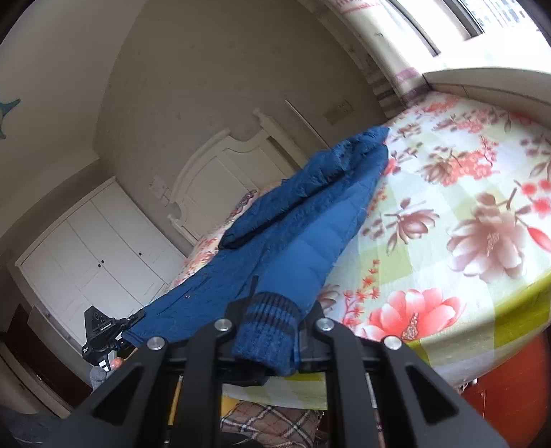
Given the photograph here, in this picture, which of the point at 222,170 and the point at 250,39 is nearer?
the point at 250,39

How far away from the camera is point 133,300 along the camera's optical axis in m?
1.92

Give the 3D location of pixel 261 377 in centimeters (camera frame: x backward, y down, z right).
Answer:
(-6.7, 5.7, -0.5)

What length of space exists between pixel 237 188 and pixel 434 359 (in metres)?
1.69

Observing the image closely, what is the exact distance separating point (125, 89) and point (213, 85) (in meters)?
1.09

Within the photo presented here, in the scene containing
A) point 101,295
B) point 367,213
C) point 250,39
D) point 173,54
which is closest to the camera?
point 367,213

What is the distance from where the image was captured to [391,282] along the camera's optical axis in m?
0.17

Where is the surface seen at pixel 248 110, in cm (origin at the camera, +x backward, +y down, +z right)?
(-134.3, -76.8, -18.2)

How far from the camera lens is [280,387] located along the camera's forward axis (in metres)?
0.23

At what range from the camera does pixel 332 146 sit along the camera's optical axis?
4.280ft

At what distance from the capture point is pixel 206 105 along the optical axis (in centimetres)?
140.6

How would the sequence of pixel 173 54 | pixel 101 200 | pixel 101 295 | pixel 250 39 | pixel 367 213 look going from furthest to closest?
pixel 101 200 > pixel 101 295 > pixel 173 54 > pixel 250 39 > pixel 367 213

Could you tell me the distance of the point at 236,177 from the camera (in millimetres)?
1635

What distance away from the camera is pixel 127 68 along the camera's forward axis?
4.381ft

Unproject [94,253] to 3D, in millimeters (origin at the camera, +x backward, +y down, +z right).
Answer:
(-1780, 312, -1962)

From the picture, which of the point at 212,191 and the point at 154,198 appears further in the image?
the point at 154,198

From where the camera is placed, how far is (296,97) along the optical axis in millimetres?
1196

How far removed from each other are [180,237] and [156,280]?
0.59m

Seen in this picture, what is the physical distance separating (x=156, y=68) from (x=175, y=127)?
0.59 metres

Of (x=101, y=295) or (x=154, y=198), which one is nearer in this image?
(x=101, y=295)

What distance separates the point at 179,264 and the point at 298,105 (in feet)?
7.28

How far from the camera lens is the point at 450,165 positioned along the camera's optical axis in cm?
20.3

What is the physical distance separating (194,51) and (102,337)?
1.73m
